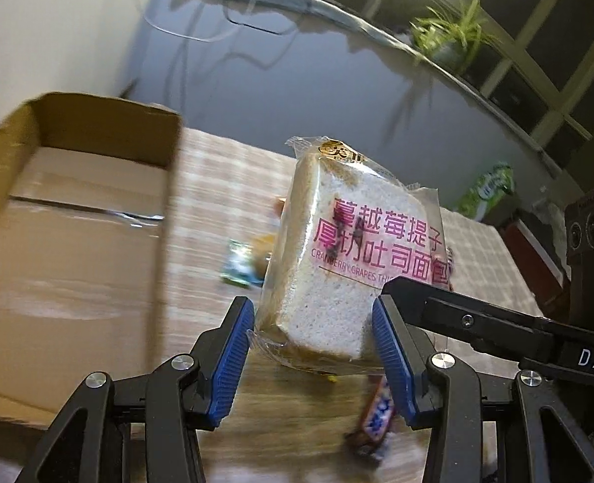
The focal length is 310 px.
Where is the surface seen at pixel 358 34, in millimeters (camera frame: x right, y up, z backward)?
(138, 486, -590)

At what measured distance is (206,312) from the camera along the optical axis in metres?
0.211

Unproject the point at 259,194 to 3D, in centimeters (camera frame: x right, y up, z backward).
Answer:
(-4.0, 4.9, -32.0)

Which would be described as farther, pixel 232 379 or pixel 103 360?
pixel 103 360

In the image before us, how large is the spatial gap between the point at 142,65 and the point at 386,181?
0.734 m

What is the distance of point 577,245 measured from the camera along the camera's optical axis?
0.455ft

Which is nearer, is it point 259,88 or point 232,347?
point 232,347

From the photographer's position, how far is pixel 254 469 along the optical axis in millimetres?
150

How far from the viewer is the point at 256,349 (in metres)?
0.208

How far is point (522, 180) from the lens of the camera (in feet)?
3.199

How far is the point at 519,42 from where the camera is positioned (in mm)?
1143

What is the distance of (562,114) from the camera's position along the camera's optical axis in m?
1.456

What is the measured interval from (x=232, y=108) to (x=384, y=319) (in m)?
0.745

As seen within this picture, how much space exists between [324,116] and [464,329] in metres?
0.749

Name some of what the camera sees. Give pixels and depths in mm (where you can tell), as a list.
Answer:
- checked tablecloth (231, 171): 325 mm
- open cardboard box (47, 212)

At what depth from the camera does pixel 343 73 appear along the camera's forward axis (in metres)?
0.669

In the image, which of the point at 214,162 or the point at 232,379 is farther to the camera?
the point at 214,162

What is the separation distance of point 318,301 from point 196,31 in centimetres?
70.4
